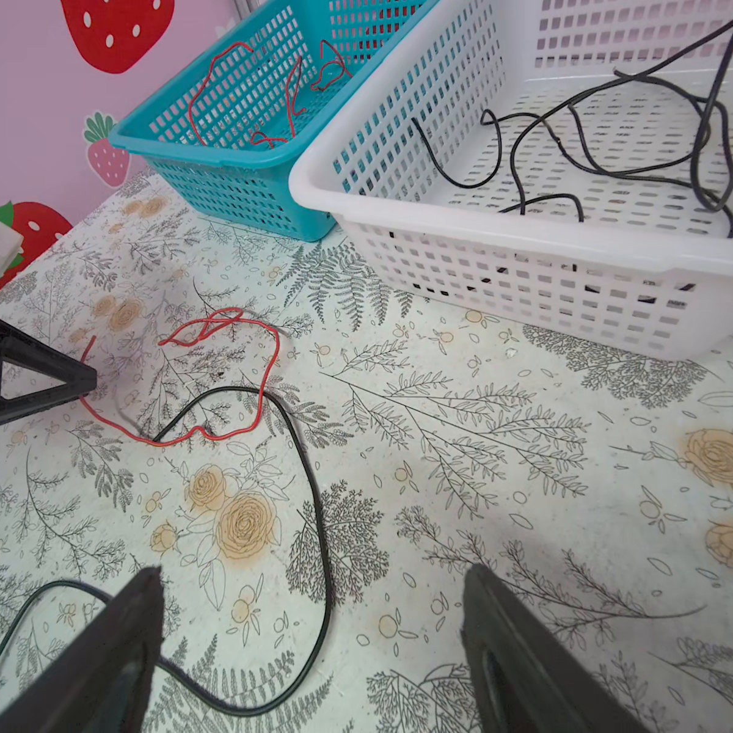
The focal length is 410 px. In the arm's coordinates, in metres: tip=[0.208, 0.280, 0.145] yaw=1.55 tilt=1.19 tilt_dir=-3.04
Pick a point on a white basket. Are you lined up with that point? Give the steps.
White basket: at (521, 273)
Where the gripper would land, going straight down: (394, 658)
Error right in the image ≈ 0.096 m
Error up in the image ≈ 0.142 m
Image right, in the arm's axes = (cos(yaw), sin(yaw)) = (cos(1.55), sin(1.55)) = (0.021, 1.000)
Image up, in the arm's axes = (-sin(yaw), cos(yaw)) = (-1.000, 0.021)
Move = error right · image right + error up · image up = 0.096 · (0.021, 1.000) + 0.142 · (-1.000, 0.021) = (-0.140, 0.099) m
Target = tip + move = (0.208, 0.280) + (-0.140, 0.099) = (0.068, 0.379) m
Length of the move = √((-0.140)² + 0.099²) = 0.171 m
Lined up (within 0.02 m)? 0.171 ≥ 0.02, so no
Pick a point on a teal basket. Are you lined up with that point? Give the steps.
Teal basket: at (248, 202)
Where the gripper would land, going straight down: (394, 658)
Error right in the image ≈ -0.080 m
Error up in the image ≈ 0.320 m
Image right, in the arm's axes = (cos(yaw), sin(yaw)) = (cos(1.55), sin(1.55)) = (0.021, 1.000)
Image up, in the arm's axes = (-sin(yaw), cos(yaw)) = (-1.000, 0.021)
Move = error right · image right + error up · image up = -0.080 · (0.021, 1.000) + 0.320 · (-1.000, 0.021) = (-0.322, -0.073) m
Target = tip + move = (0.208, 0.280) + (-0.322, -0.073) = (-0.114, 0.207) m
Length of the move = √((-0.322)² + (-0.073)²) = 0.330 m
Lined up (within 0.02 m)? 0.330 ≥ 0.02, so no
